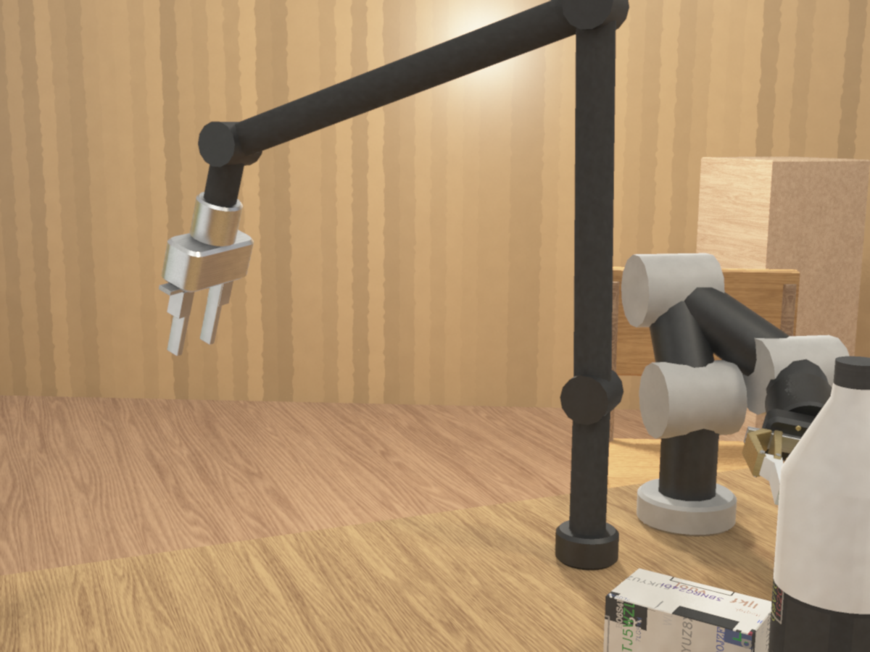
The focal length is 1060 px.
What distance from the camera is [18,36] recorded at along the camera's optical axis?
14.076 feet

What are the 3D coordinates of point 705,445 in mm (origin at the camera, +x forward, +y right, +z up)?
(1219, 311, -138)

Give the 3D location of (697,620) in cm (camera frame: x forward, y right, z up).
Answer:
(84.6, 20.9, -23.5)

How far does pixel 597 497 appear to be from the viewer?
1.117 m

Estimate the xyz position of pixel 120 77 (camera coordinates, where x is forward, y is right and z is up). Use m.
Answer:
(4.296, -1.274, 1.006)

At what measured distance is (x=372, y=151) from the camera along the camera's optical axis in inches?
168.85

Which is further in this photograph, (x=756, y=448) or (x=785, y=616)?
(x=756, y=448)

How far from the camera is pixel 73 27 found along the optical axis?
427.0 cm

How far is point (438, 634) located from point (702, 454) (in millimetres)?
413

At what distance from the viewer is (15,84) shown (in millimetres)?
4326

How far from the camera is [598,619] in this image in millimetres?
1008

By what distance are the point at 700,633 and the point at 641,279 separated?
0.511 meters

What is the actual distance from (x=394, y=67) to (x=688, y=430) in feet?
1.714

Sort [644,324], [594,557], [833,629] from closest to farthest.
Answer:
1. [833,629]
2. [594,557]
3. [644,324]

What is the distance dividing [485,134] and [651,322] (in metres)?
3.086

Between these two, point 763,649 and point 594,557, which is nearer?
point 763,649

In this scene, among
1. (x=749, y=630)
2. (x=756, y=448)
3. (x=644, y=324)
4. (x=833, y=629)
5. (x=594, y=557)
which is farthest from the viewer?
(x=644, y=324)

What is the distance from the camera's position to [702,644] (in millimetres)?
846

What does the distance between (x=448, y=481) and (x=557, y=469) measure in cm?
39.9

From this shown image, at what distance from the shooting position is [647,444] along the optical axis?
235.3 centimetres

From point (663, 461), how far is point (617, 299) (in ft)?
3.613

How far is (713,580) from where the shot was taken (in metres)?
1.097
